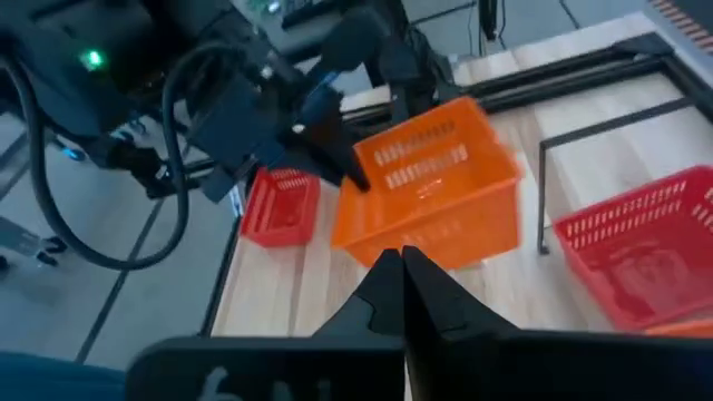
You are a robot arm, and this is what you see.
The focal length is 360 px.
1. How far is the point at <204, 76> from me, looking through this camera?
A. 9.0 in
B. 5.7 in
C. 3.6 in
A
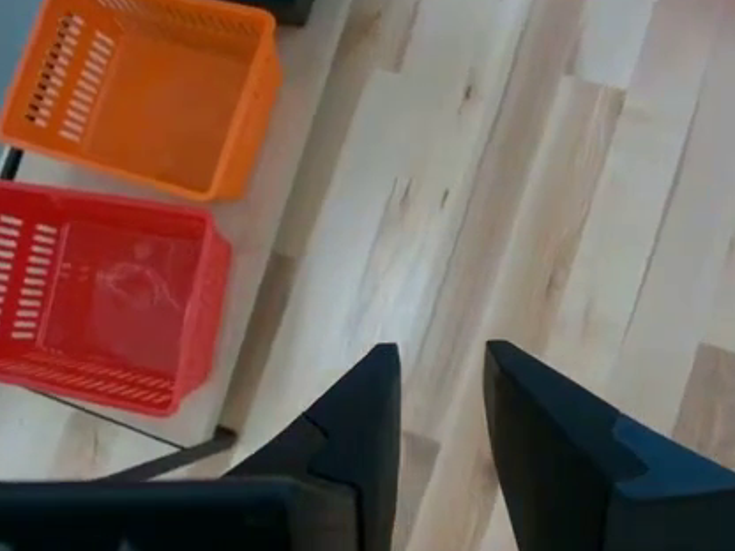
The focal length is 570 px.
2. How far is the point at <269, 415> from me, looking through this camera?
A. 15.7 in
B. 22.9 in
A
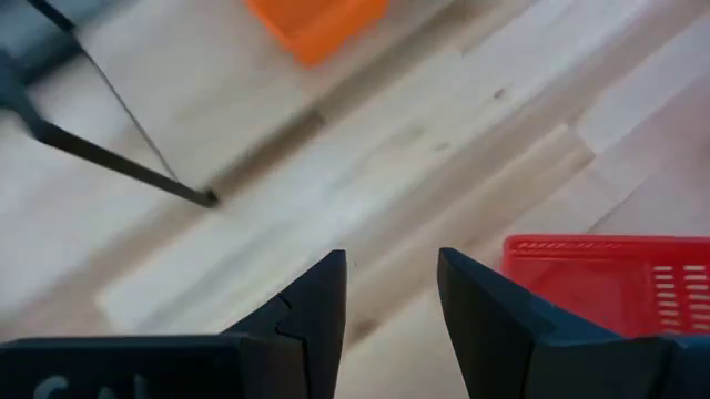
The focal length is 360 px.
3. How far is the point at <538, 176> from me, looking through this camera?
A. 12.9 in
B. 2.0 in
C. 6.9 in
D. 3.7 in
A
